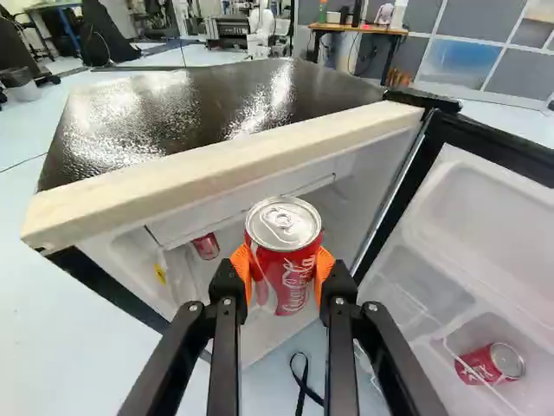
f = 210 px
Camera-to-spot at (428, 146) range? approx. 30.9 cm
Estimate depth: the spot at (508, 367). approx. 30.5 cm
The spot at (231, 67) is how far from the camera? approx. 45.0 cm
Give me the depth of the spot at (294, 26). approx. 277.1 cm
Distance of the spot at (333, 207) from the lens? approx. 55.9 cm
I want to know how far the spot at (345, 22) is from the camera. approx. 240.7 cm
